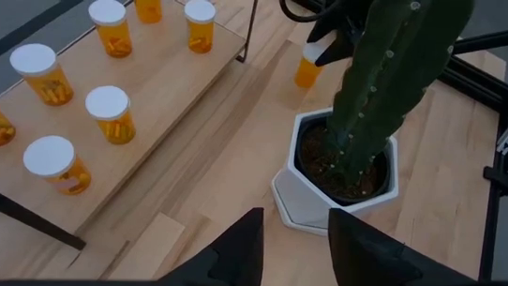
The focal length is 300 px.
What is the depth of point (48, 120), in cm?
38.9
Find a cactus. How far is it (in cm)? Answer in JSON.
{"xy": [413, 28], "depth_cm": 19.1}
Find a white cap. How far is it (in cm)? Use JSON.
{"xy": [49, 156], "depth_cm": 30.3}
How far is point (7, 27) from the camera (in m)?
1.498
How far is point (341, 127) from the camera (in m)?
0.304
